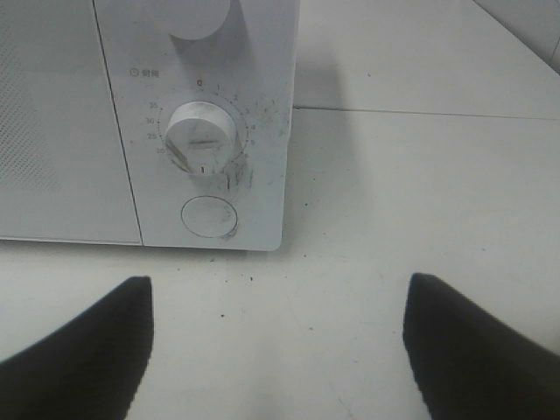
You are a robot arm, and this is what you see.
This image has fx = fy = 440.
Along the approach axis only, how far from the fingertips to the timer knob at <201, 133>? Use inches. 4.8 in
How far ahead of the fingertips is the button at <208, 216>, measured along the gripper's pointing direction? Use inches. 6.2 in
Relative to the TCP, is the button at <208, 216> off to the right? no
Measure how far the timer knob at <201, 133> sits above or below the gripper's centerline in the wrist view. Use inches. up by 0.8 in
